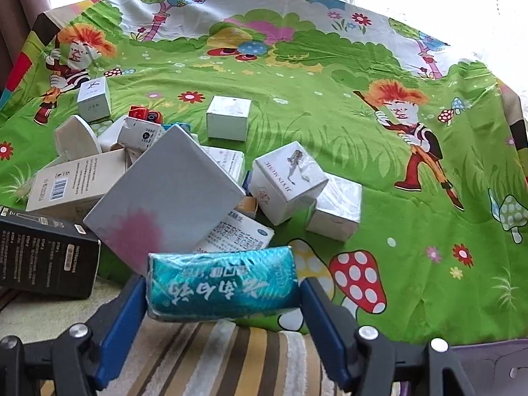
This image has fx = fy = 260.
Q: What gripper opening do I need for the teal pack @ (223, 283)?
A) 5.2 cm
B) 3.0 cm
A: B)
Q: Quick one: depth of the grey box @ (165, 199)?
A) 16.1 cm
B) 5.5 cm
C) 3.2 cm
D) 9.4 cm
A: A)
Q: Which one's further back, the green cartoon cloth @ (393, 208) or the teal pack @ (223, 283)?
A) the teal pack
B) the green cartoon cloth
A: B)
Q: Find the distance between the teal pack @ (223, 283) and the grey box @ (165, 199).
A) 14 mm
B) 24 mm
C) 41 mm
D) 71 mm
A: D)
